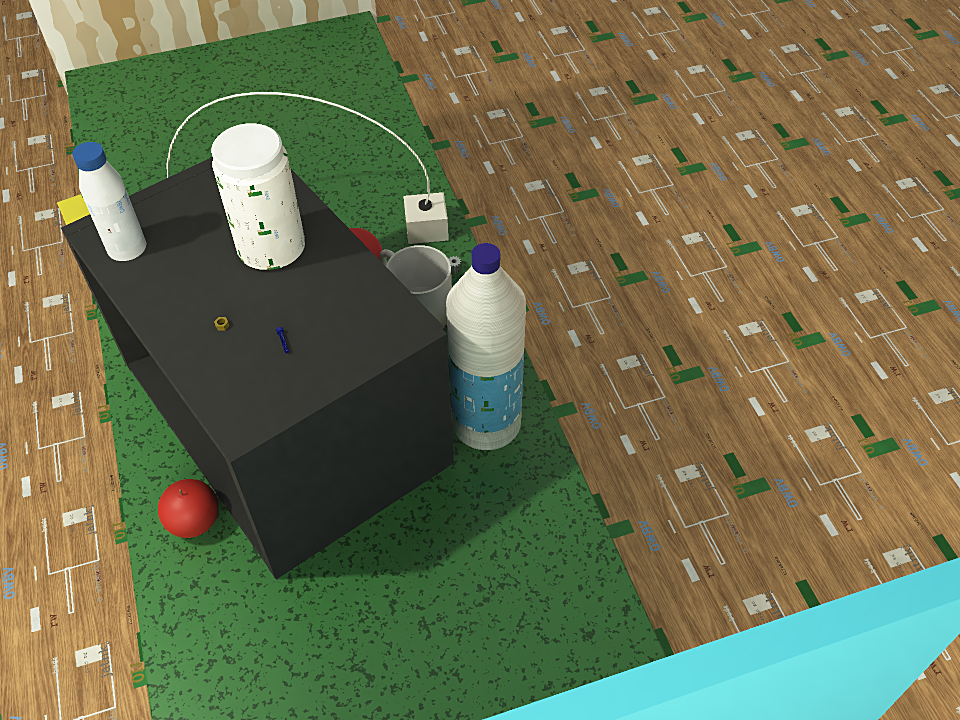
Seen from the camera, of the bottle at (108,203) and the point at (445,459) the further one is the point at (445,459).
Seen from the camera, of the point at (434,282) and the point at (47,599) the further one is the point at (47,599).
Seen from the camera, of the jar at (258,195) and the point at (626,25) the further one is the point at (626,25).
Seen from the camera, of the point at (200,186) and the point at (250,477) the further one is the point at (200,186).
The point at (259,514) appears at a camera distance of 41 inches.
